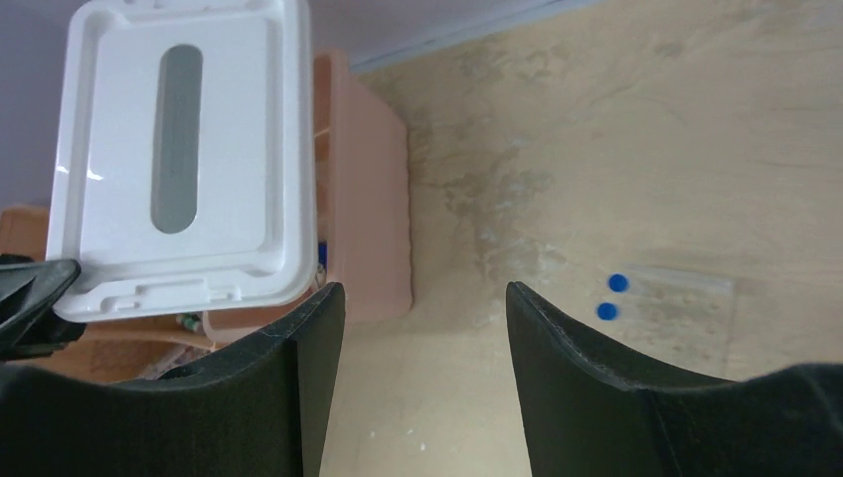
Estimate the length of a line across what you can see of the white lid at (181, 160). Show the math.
True size ≈ 21.0 cm
Edges: (57, 160), (313, 160)
Apparent size = 313 − 57 = 256 px
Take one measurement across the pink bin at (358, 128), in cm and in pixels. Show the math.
True size ≈ 24.5 cm
Edges: (358, 82), (368, 320)
Apparent size = √((368 − 358)² + (320 − 82)²) = 238 px
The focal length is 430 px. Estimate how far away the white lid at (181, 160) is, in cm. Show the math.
Distance = focal length × true size ÷ apparent size = 430 × 21.0 ÷ 256 = 35.3 cm
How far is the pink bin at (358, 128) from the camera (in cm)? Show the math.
Distance = focal length × true size ÷ apparent size = 430 × 24.5 ÷ 238 = 44.3 cm
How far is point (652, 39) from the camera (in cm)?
39.3
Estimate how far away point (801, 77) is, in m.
0.324
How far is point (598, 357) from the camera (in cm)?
8.2
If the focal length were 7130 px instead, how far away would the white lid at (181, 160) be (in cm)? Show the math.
Distance = focal length × true size ÷ apparent size = 7130 × 21.0 ÷ 256 = 584.9 cm
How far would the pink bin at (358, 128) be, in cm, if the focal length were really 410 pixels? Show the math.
Distance = focal length × true size ÷ apparent size = 410 × 24.5 ÷ 238 = 42.2 cm
